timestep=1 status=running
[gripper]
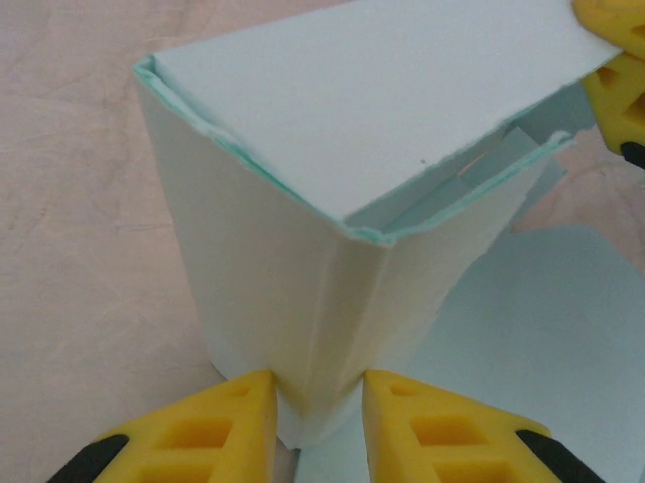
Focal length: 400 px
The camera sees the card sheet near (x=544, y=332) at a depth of 19 centimetres.
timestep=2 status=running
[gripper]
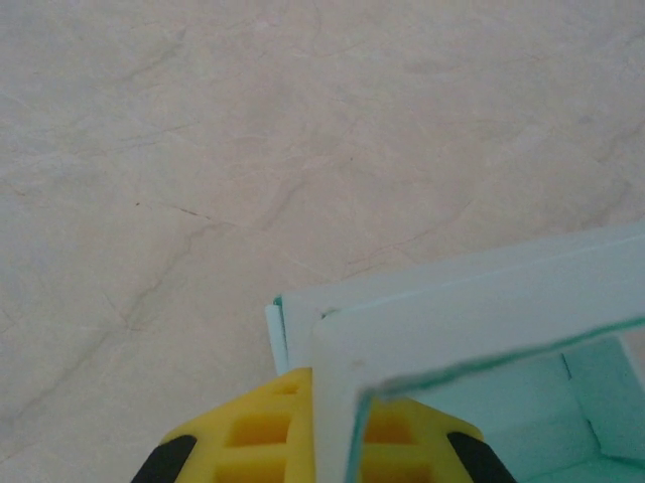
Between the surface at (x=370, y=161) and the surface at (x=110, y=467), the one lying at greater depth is the surface at (x=370, y=161).
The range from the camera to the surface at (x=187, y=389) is 19 centimetres.
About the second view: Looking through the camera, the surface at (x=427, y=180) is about 25 centimetres away.
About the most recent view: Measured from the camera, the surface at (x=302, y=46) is 28 centimetres away.
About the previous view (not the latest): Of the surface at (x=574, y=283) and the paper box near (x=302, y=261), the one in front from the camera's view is the paper box near (x=302, y=261).
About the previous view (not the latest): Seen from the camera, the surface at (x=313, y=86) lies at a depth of 6 centimetres.
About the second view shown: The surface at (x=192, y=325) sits 20 centimetres from the camera.
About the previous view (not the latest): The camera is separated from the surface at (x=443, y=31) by 8 centimetres.
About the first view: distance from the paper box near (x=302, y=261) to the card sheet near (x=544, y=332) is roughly 18 centimetres
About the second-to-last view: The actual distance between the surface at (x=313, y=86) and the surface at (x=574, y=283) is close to 21 centimetres.
